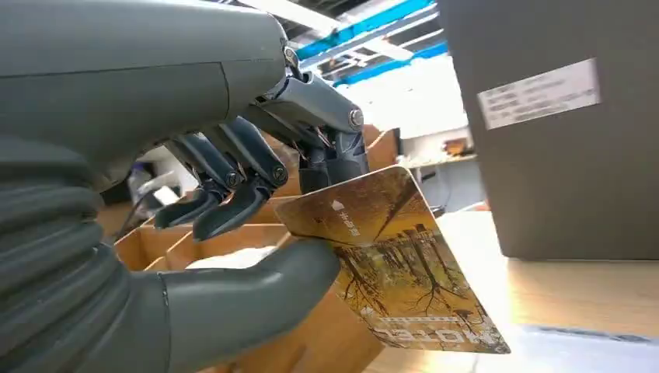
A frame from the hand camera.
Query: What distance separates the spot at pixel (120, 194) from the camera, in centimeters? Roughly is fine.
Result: 104
